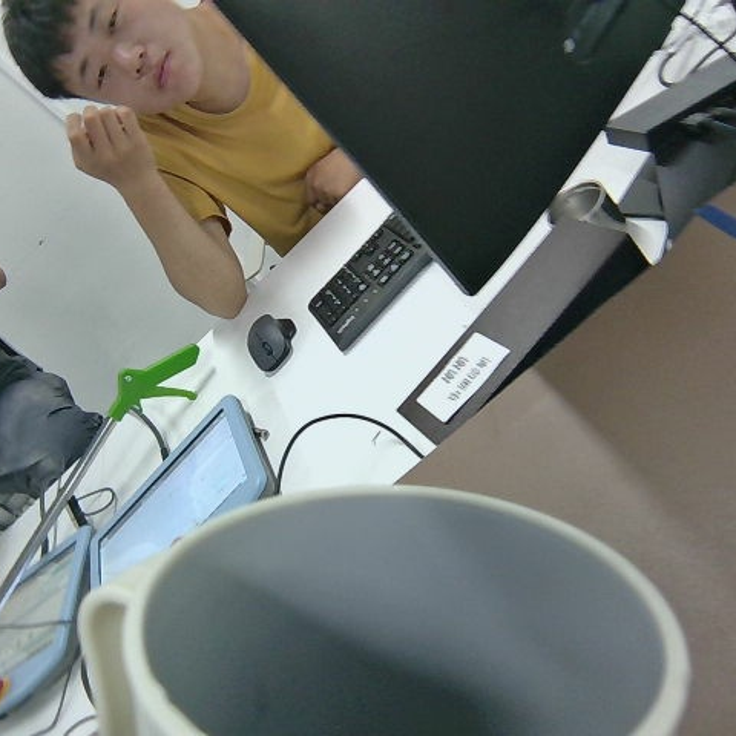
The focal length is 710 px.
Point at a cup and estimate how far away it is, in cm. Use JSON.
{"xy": [371, 609], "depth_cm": 15.2}
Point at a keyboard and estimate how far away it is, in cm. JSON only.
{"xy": [391, 256], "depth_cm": 88.2}
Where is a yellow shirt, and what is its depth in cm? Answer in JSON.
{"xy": [243, 160], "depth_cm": 114.0}
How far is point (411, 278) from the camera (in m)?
0.854
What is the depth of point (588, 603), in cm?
13.3
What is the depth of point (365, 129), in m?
0.441
